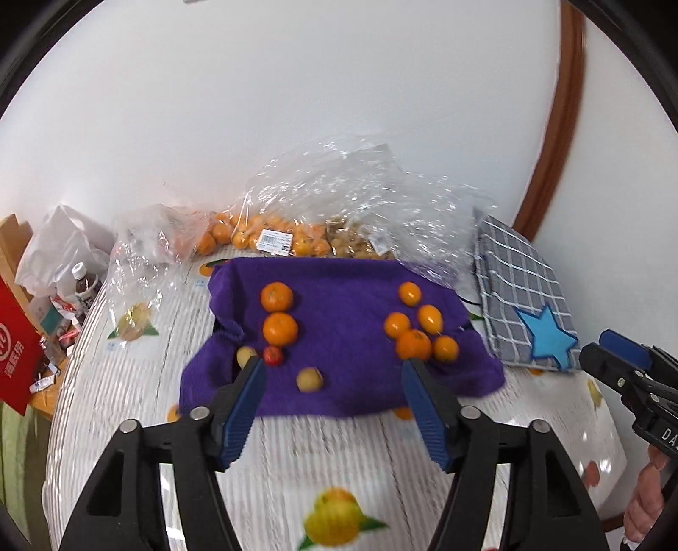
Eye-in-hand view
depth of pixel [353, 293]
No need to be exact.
369 millimetres
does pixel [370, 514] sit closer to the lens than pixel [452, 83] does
Yep
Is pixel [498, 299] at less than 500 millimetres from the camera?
Yep
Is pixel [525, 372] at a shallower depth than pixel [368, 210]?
Yep
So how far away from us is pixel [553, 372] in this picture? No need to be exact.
300 millimetres
